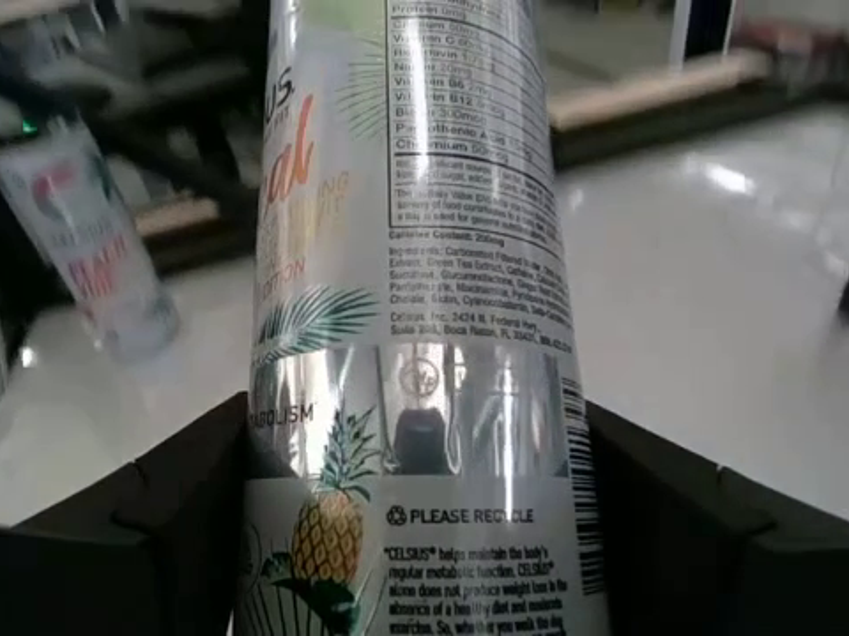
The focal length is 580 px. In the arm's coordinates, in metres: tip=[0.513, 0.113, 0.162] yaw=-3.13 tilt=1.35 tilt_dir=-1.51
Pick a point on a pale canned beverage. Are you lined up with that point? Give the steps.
Pale canned beverage: pixel (421, 532)
Spot straight below the gripper: (409, 419)
Gap right in the image ≈ 0.002 m
Gap up in the image ≈ -0.038 m
Image right, in the arm's axes = (cos(yaw), sin(yaw)) = (cos(-3.13), sin(-3.13)) = (-1.000, -0.012)
Image up, in the arm's axes = (-sin(yaw), cos(yaw)) = (0.012, -1.000)
Move = gap right · image right + gap up · image up = 0.002 · (-1.000, -0.012) + (-0.038) · (0.012, -1.000) = (-0.002, 0.038) m
New position = tip + move = (0.513, 0.113) + (-0.002, 0.038) = (0.511, 0.151) m
Distance to move = √((-0.002)² + 0.038²) = 0.038 m
Lined up (within 0.02 m)? 0.038 ≥ 0.02, so no
